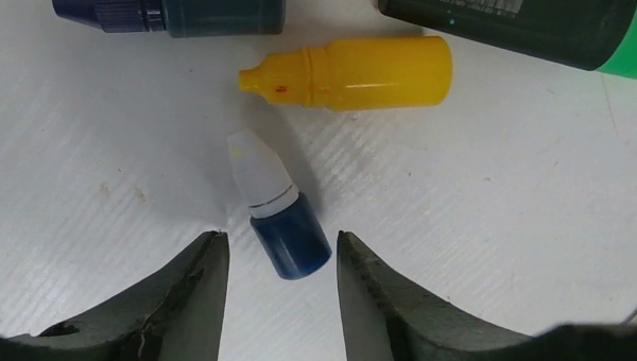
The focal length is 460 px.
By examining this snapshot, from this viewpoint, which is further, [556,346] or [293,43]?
[293,43]

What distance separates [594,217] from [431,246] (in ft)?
0.218

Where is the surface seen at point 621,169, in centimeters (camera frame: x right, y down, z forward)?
(11.3, -0.4, 17.9)

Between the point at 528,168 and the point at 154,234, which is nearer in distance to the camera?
the point at 154,234

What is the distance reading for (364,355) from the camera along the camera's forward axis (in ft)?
0.317

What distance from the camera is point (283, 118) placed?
0.144 m

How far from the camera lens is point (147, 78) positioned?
0.130 m

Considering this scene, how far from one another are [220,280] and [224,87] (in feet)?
0.185

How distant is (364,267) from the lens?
109mm

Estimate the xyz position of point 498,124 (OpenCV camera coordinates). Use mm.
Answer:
(61, -19, 161)

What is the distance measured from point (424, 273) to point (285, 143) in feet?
0.251

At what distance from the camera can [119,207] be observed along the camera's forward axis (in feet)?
0.471

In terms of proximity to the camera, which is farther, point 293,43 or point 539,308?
point 539,308

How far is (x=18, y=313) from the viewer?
0.492 ft

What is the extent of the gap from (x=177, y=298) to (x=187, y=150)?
0.065 metres

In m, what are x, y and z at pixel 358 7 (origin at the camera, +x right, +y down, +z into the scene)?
(0.011, -0.050, 0.136)

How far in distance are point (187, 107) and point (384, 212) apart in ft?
0.251

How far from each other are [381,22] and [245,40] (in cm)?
4.1

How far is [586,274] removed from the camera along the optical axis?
197 millimetres

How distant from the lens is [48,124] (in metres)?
0.129

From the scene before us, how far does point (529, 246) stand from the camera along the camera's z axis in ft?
0.606

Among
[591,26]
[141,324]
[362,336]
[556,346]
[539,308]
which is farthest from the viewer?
[539,308]

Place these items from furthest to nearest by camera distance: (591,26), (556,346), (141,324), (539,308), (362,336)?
(539,308), (591,26), (362,336), (141,324), (556,346)
